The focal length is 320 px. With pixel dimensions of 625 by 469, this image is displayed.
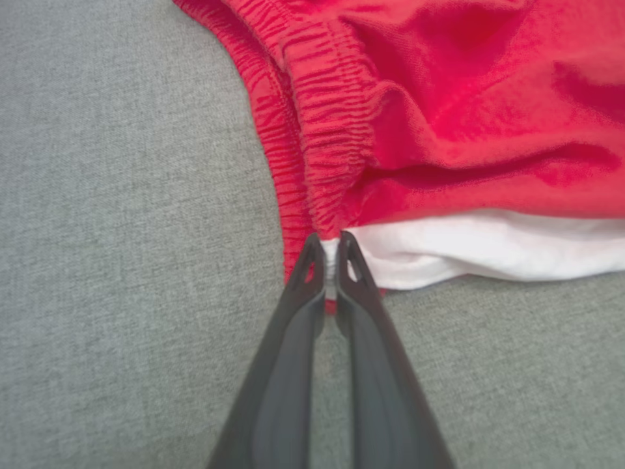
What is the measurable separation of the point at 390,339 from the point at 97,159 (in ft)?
0.445

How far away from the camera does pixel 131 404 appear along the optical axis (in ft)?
0.342

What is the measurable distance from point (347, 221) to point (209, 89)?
92 mm

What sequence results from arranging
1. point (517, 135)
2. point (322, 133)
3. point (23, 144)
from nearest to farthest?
1. point (322, 133)
2. point (517, 135)
3. point (23, 144)

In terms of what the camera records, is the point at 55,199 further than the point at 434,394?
Yes

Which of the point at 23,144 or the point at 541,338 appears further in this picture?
the point at 23,144

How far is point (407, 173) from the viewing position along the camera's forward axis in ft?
0.369

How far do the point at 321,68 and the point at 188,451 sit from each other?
0.406 ft

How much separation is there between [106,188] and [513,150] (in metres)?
0.154

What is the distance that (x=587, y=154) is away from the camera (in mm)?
111

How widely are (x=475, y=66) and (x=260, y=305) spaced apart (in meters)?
0.124

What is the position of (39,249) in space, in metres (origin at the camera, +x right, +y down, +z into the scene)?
(-0.104, 0.006, 0.120)

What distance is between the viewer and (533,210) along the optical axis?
105 millimetres

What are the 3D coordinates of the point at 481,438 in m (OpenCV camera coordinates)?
(0.055, 0.067, 0.102)

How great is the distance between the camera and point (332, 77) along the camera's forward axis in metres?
0.091

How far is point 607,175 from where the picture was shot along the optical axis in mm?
109

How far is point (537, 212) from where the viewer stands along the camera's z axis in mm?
105

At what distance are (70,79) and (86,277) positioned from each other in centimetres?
10.4

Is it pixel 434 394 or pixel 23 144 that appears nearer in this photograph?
pixel 434 394

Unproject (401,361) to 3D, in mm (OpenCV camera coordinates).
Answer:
(18, 25, 63)

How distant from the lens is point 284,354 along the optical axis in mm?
65

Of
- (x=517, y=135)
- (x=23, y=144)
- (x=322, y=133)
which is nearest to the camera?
(x=322, y=133)

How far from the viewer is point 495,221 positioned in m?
0.108
